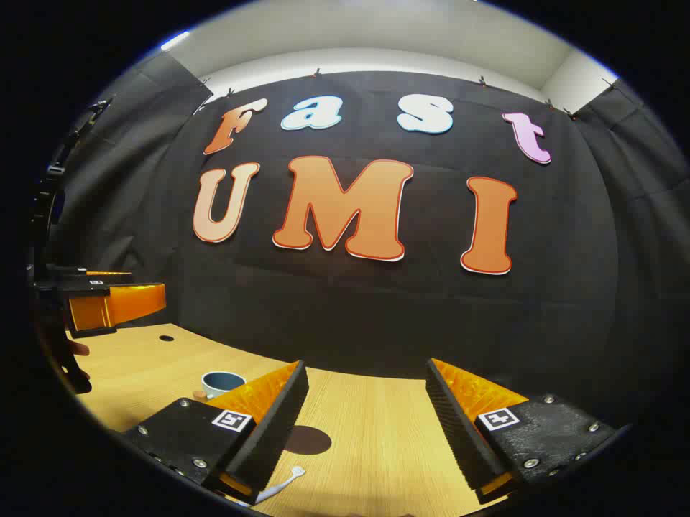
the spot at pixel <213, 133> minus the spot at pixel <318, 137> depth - 9.4 cm
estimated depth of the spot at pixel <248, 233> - 64.1 cm
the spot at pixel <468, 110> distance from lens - 52.4 cm
